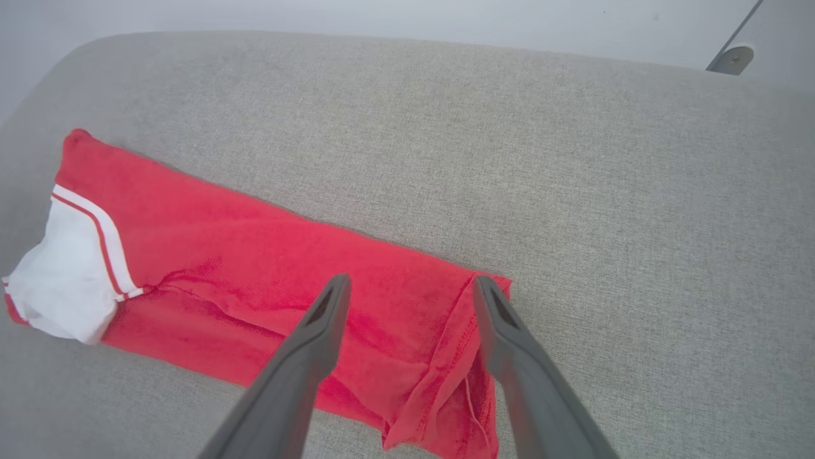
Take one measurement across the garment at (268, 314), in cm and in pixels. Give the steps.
Real size ≈ 12.3 cm
Edge pixels: (244, 385), (303, 218)
Size in the image = √((303 − 244)² + (385 − 218)²) = 177 px
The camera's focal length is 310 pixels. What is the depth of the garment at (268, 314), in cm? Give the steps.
Depth = focal length × real size / size in the image = 310 × 12.3 / 177 = 21.5 cm
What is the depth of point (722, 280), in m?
0.203
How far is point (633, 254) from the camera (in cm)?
21.6
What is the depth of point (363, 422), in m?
0.201
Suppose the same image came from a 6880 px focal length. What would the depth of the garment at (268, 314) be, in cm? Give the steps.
Depth = focal length × real size / size in the image = 6880 × 12.3 / 177 = 478.1 cm
